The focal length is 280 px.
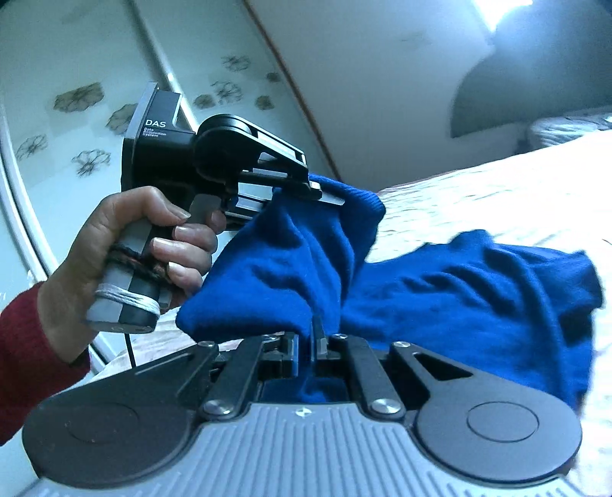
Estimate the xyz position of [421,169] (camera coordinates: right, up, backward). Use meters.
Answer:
(0.606, 0.463, -1.383)

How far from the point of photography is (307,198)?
19.8 cm

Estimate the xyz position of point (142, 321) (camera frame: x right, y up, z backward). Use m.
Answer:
(-0.100, -0.039, -0.149)

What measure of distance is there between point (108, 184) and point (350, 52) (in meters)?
1.30

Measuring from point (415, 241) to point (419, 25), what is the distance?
129.7cm

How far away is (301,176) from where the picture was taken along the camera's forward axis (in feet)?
0.65

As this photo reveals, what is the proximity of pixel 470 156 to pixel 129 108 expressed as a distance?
1.52 meters

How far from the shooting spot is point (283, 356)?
3.69 inches

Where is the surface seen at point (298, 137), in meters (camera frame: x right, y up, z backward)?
(-0.046, 0.655, -1.469)

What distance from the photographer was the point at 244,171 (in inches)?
7.76

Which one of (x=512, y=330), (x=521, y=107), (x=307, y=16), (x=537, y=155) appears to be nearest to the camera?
(x=512, y=330)

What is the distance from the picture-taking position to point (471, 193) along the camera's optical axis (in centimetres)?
41.7

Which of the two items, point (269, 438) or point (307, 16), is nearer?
point (269, 438)

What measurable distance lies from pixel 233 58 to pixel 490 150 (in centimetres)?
136.9

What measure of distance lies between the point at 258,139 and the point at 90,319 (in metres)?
0.16

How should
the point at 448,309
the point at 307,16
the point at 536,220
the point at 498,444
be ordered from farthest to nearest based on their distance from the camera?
the point at 307,16, the point at 536,220, the point at 448,309, the point at 498,444

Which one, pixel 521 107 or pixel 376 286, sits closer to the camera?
pixel 376 286

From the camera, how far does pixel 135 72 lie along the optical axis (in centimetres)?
81.3

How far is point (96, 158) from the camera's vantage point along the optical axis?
72.5 centimetres

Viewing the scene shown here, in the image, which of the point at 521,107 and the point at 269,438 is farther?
the point at 521,107

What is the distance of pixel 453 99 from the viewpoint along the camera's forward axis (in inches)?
42.69

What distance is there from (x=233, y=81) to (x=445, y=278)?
1375 millimetres

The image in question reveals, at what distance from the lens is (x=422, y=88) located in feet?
3.75
